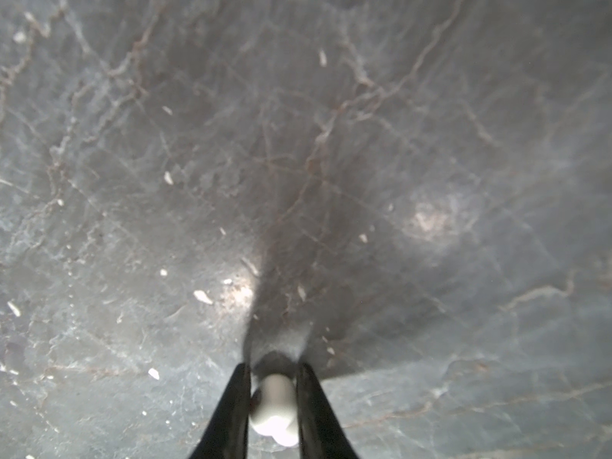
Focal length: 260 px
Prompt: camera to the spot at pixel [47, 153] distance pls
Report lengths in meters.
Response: That's 0.063 meters.

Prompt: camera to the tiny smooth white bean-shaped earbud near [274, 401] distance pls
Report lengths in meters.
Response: That's 0.089 meters.

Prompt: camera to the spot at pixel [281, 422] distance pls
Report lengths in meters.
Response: That's 0.088 meters.

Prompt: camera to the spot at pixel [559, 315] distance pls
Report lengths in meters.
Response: That's 0.079 meters.

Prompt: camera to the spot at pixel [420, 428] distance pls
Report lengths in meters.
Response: That's 0.105 meters.

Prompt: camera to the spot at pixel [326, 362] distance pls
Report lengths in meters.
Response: That's 0.093 meters.

